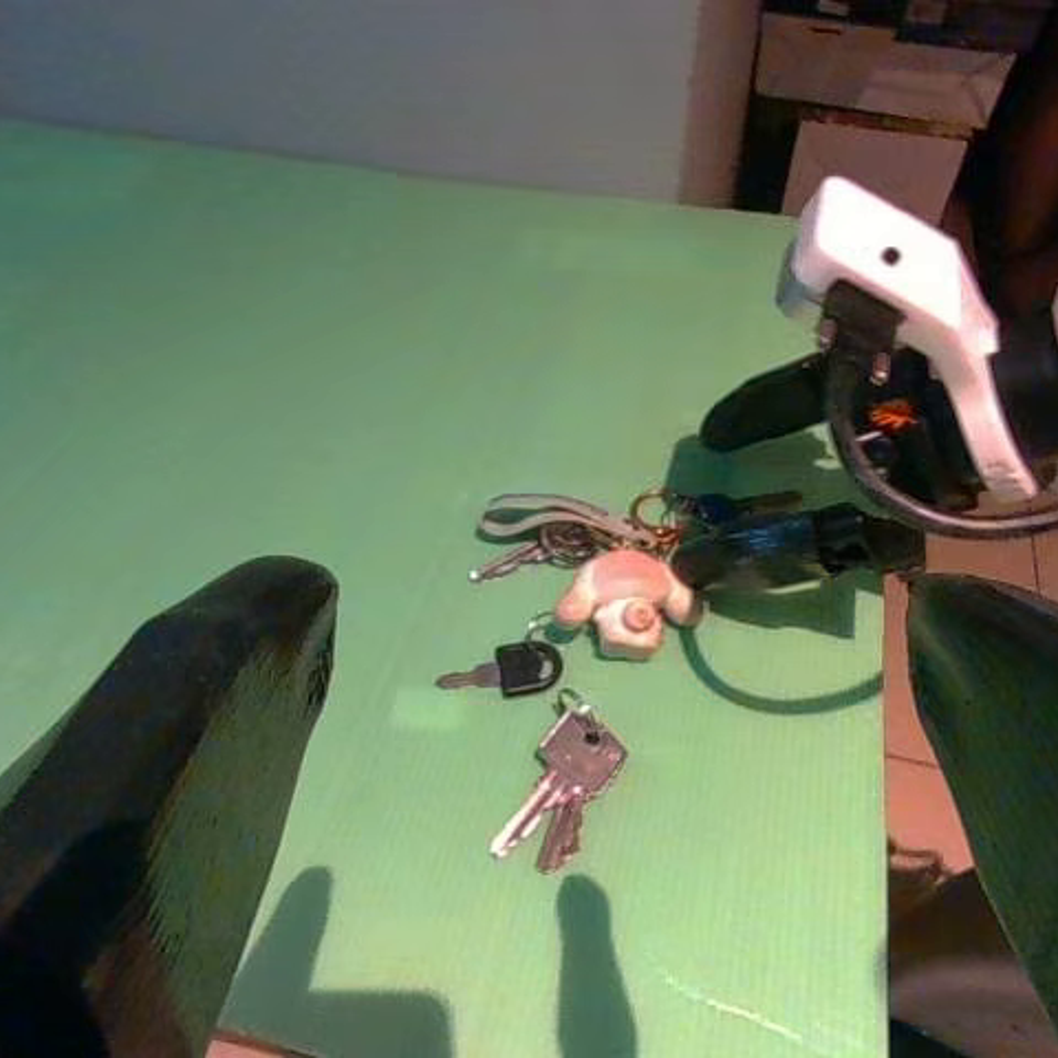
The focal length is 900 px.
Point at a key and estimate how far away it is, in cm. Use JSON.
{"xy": [525, 666], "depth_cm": 29.2}
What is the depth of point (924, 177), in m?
0.942
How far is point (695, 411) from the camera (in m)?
0.388
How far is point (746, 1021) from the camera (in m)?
0.229
